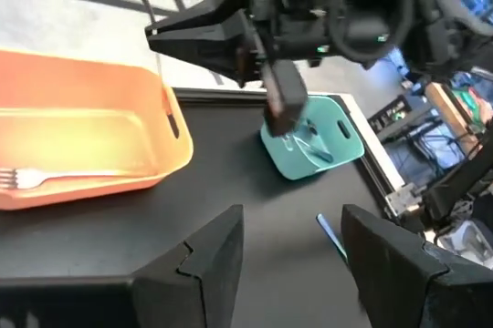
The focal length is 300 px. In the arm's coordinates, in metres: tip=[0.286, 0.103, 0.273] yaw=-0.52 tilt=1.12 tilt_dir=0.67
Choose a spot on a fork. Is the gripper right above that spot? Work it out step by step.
Fork: at (5, 178)
Going straight down, the gripper lands at: (107, 320)
Offset right in the picture ≈ -0.131 m
Offset up in the picture ≈ 0.112 m
Picture right, in the arm's axes = (cos(yaw), sin(yaw)) = (cos(-0.52), sin(-0.52)) = (0.868, -0.497)
Picture up, in the arm's axes = (-sin(yaw), cos(yaw)) = (0.497, 0.868)
Move = offset right × picture right + offset up × picture up = -0.131 × (0.868, -0.497) + 0.112 × (0.497, 0.868) = (-0.058, 0.162) m
Goal = tip + move = (0.286, 0.103) + (-0.058, 0.162) = (0.228, 0.265) m
Distance to move = √((-0.058)² + 0.162²) = 0.172 m
Lined up (within 0.02 m)? 0.172 ≥ 0.02, so no
